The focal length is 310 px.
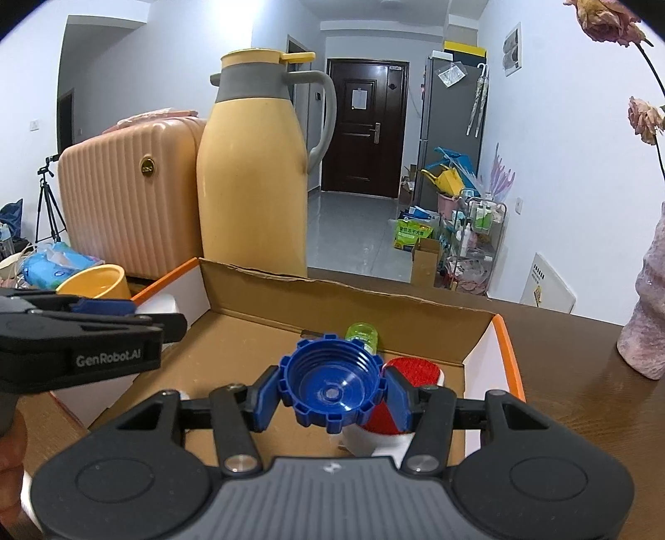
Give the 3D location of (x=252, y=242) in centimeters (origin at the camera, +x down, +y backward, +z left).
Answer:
(-6.6, -34.0, 9.2)

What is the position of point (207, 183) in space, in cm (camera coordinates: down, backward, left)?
(-13.3, -31.5, 14.4)

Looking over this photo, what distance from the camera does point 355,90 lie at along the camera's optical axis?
362.8cm

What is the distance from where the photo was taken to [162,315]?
0.161 meters

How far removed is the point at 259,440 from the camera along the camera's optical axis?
21.7 cm

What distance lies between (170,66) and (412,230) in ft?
9.138

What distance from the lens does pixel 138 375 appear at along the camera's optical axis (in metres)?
0.253

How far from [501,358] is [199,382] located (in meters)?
0.261

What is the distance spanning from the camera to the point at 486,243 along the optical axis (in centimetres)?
170.1

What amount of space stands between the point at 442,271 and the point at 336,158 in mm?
2889

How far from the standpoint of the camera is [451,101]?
6.999 ft

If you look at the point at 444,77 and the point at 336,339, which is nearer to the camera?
the point at 336,339

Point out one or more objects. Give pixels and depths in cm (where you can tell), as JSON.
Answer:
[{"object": "blue cap", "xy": [331, 384], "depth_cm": 14.2}, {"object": "green bottle", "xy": [363, 335]}]

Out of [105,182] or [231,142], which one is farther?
[105,182]

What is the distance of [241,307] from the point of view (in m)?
0.342

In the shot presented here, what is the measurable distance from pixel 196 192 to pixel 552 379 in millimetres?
482

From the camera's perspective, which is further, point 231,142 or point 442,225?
point 442,225

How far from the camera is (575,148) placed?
78.2cm
